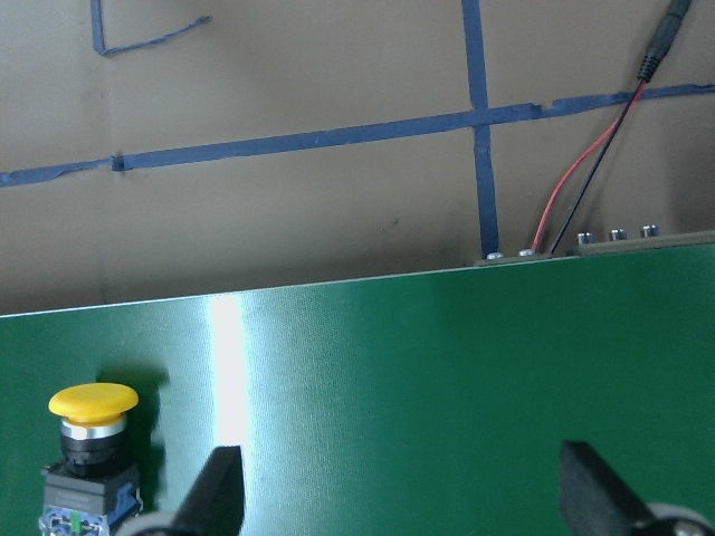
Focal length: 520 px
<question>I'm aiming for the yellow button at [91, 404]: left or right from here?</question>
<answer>left</answer>
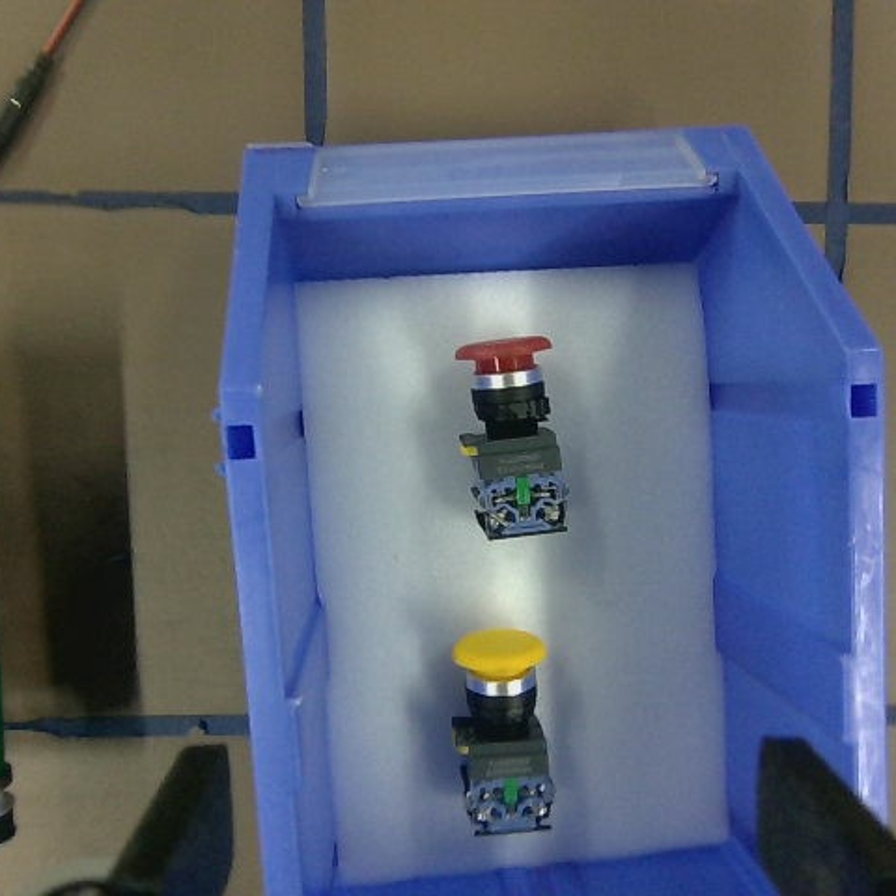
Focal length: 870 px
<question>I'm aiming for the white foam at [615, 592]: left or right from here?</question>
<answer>right</answer>
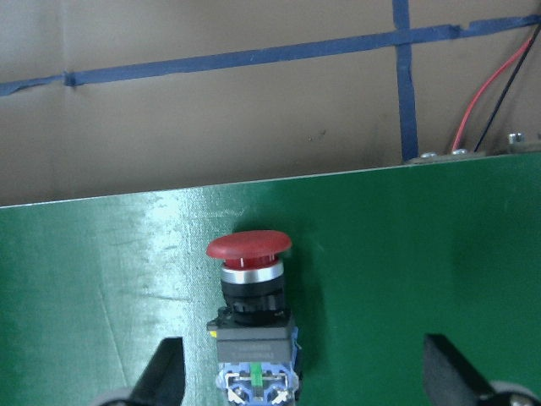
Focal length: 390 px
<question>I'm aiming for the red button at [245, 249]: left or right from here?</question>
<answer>left</answer>
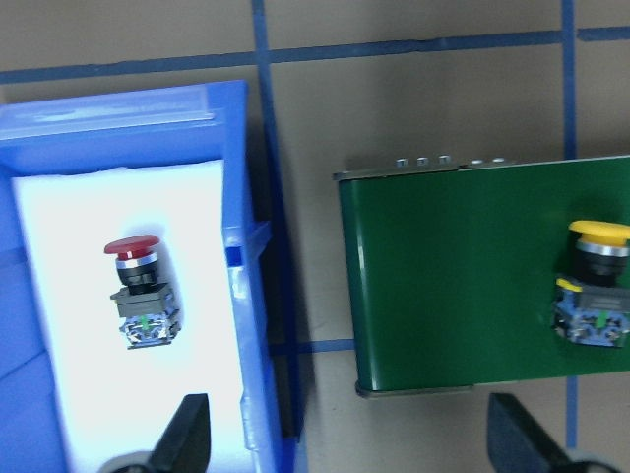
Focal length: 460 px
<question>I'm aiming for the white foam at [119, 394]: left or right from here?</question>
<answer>left</answer>
